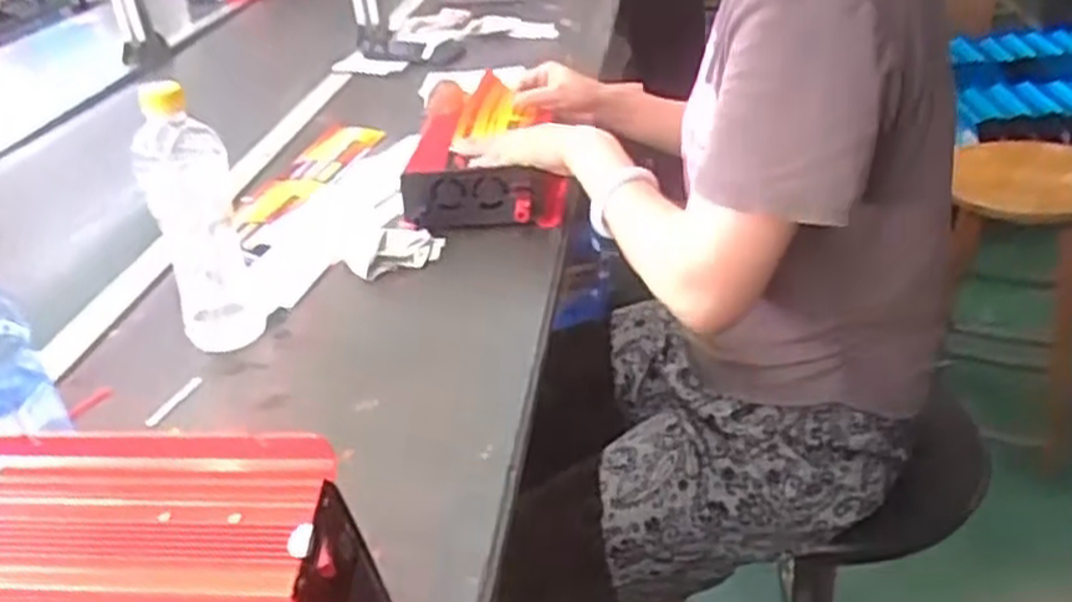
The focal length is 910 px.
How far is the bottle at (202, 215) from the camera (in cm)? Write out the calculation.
Edge pixels: (153, 80), (240, 349)
Real size: about 22.6 cm
Size in the image = sqrt((240 - 153)^2 + (349 - 80)^2) = 283 px
Distance from the camera = focal length * real size / size in the image = 910 * 22.6 / 283 = 72.7 cm
